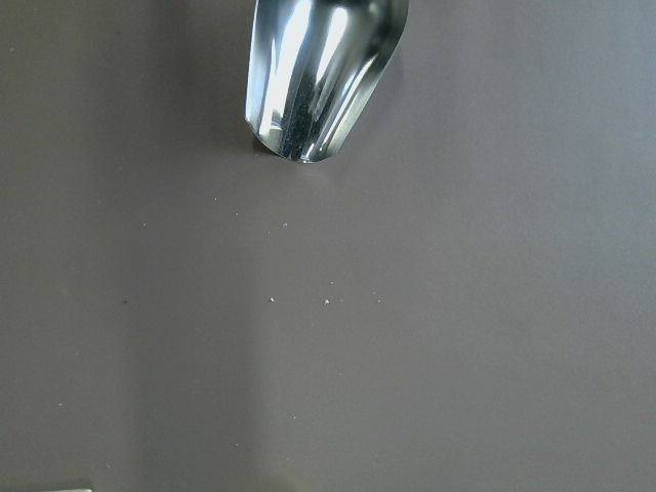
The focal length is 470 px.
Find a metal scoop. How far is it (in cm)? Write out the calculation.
Location: (320, 51)
Edge pixels: (249, 72), (377, 82)
Span in pixels = √((377 - 249)² + (82 - 72)²) = 128 px
Actual span ≈ 8.7 cm
Distance = focal length × actual span / span in pixels = 470 × 8.7 / 128 = 31.9 cm
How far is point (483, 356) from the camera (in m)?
0.348
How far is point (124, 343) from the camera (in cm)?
34.8
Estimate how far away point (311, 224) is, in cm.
34.7
